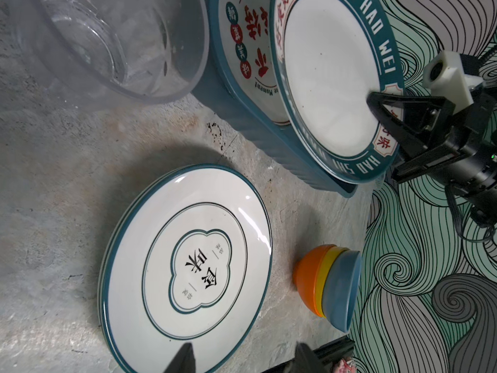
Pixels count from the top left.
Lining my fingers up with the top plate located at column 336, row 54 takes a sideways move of ninety-eight millimetres to the right.
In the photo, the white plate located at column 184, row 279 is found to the left of the gripper.
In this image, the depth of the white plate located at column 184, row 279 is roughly two hundred thirty-six millimetres.
